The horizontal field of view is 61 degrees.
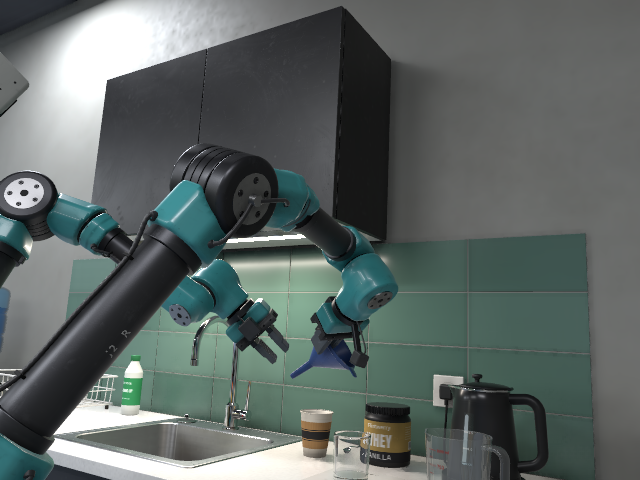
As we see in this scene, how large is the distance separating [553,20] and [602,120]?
33.4 cm

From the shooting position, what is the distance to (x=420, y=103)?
1.673 metres

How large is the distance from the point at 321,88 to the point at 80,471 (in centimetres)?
115.7

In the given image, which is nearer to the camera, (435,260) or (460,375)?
(460,375)

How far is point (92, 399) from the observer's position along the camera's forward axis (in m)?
2.111

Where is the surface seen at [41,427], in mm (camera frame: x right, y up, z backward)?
(-289, -195, -559)

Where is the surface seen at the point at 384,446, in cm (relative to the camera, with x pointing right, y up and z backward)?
(16.0, -51.1, -133.1)

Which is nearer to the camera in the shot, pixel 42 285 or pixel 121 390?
pixel 121 390

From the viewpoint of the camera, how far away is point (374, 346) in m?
1.601

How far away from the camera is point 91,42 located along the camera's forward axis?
2694mm

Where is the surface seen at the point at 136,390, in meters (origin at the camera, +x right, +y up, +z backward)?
(-0.662, -0.543, -1.940)

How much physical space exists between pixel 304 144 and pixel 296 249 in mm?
457

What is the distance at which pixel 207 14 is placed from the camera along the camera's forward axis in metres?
2.272

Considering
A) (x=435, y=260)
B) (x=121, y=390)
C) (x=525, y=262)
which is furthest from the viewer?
(x=121, y=390)

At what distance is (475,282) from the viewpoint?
1480 millimetres

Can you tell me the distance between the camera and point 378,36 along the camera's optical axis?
179.9 cm

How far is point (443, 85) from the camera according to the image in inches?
64.68

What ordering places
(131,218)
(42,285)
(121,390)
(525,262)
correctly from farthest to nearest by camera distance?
(42,285)
(121,390)
(131,218)
(525,262)

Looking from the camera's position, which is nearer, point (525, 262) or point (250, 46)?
point (525, 262)

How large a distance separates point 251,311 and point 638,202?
0.975m

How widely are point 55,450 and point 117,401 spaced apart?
0.818 meters

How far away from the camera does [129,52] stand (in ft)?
8.242

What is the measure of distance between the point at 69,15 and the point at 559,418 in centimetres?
294.2
